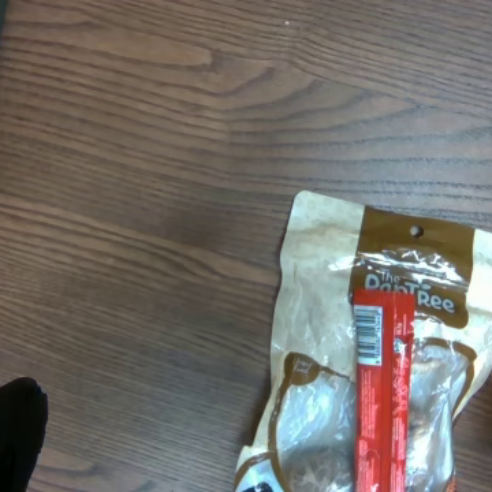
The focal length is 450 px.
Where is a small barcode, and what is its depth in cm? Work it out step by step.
Pixel: (368, 313)
Opposite edges: (368, 306), (368, 364)
Size in the image = 364 - 306 = 58 px
Physical size ≈ 3.2 cm
Distance from the camera = focal length * physical size / size in the image = 450 * 3.2 / 58 = 24.8 cm
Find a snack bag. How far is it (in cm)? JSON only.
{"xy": [358, 248], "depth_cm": 26.5}
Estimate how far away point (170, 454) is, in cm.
29.8
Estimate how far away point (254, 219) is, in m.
0.28
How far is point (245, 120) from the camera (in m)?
0.28
